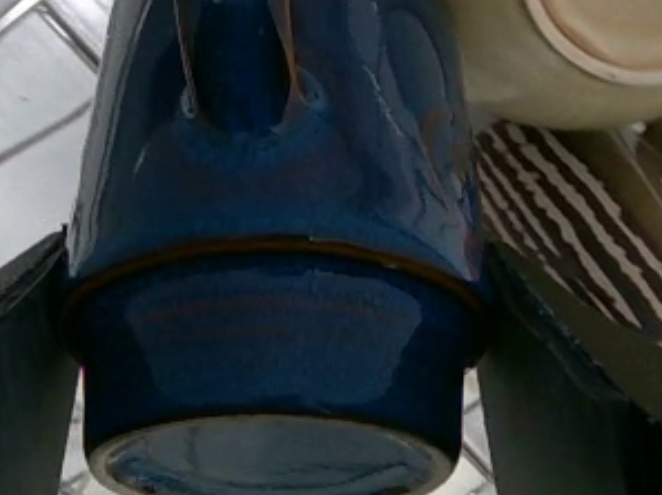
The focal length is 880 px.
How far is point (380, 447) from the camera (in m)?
0.112
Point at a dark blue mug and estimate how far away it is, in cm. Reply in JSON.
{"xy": [273, 317], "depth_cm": 10.2}
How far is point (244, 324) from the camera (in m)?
0.102
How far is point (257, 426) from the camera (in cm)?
10.6
